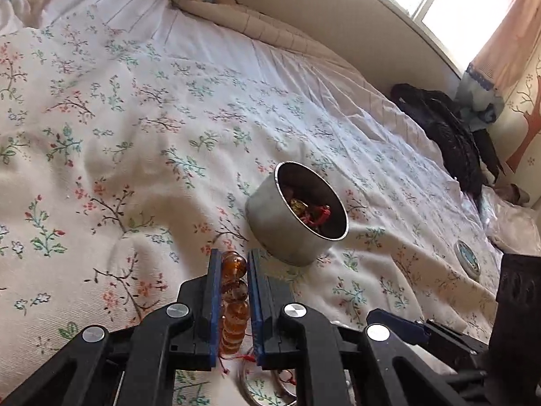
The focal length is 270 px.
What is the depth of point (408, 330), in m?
0.165
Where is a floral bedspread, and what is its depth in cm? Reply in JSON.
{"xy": [64, 173], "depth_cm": 20.5}
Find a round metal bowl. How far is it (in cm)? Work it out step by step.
Position in the image: (280, 231)
Opposite edges: (261, 184), (330, 246)
Span in the image = √((330 − 261)² + (246 − 184)²) = 93 px
Physical span ≈ 8.8 cm
Depth = focal length × physical span ÷ span in the image = 270 × 8.8 ÷ 93 = 25.5 cm
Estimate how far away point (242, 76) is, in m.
0.538
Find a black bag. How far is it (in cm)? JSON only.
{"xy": [430, 109], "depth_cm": 84.8}
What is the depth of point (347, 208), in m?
0.340
